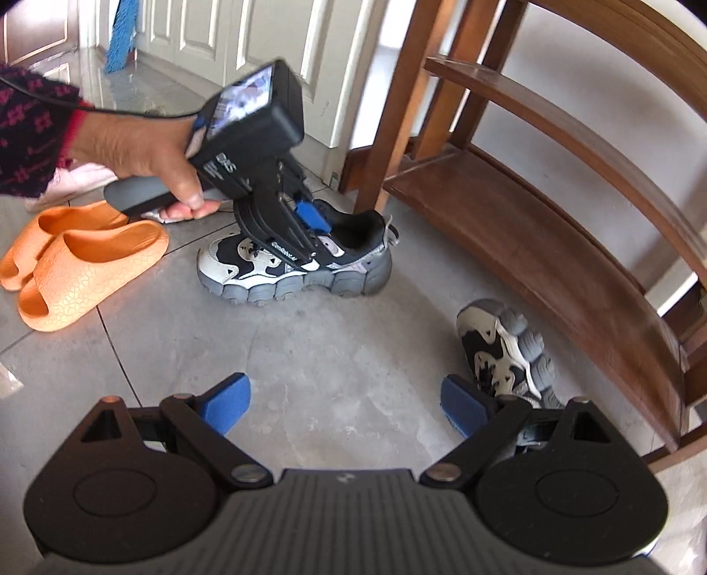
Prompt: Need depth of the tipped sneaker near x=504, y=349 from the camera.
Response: 320 millimetres, roughly.

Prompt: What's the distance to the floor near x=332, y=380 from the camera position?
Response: It's roughly 365 millimetres from the lens.

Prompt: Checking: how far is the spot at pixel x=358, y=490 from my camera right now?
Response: Estimated at 52 millimetres.

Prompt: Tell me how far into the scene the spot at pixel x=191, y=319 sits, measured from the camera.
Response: I'd estimate 372 millimetres.

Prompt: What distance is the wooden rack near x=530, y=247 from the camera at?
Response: Somewhere near 440 millimetres.

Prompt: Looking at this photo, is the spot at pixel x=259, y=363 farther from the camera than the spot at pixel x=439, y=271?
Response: No

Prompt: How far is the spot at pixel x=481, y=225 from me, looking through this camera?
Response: Its depth is about 439 millimetres.

